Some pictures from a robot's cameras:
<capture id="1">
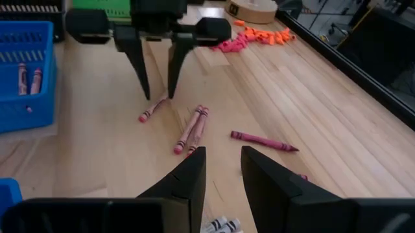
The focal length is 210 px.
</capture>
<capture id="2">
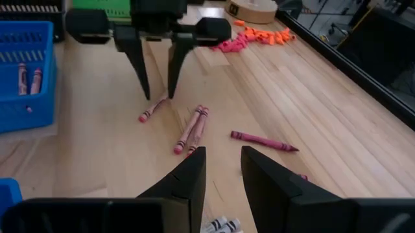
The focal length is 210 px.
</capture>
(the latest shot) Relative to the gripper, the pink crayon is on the right.
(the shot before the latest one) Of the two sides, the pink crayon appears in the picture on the right.
